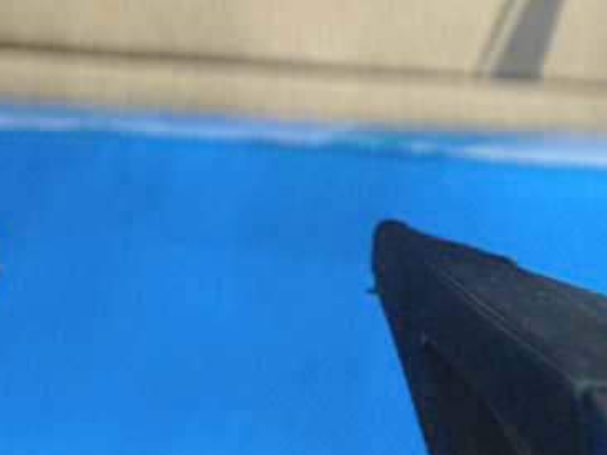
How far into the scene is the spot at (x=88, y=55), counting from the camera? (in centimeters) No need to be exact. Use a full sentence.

From the viewpoint of this photo, the spot at (x=88, y=55) is 12cm away.

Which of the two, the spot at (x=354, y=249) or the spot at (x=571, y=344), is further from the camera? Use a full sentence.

In terms of distance to the camera, between the spot at (x=354, y=249) and the spot at (x=571, y=344) the larger belongs to the spot at (x=354, y=249).

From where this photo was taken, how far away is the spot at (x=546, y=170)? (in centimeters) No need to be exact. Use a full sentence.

The spot at (x=546, y=170) is at a depth of 20cm.

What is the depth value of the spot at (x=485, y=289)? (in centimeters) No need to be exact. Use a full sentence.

From where the picture was taken, the spot at (x=485, y=289) is about 12cm away.

